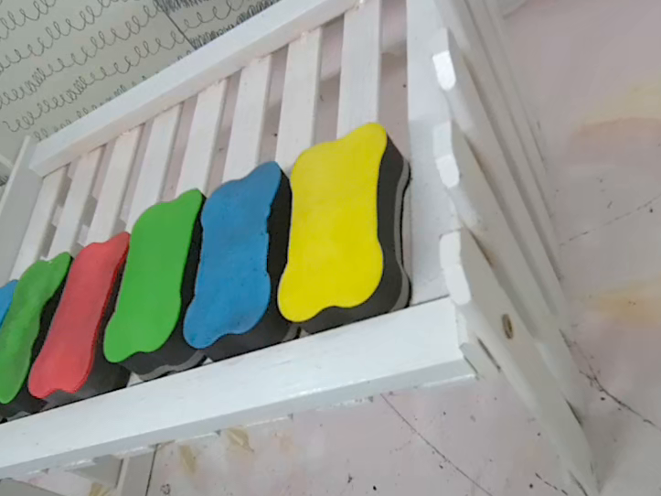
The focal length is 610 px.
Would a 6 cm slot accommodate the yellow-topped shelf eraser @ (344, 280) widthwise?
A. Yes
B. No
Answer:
A. Yes
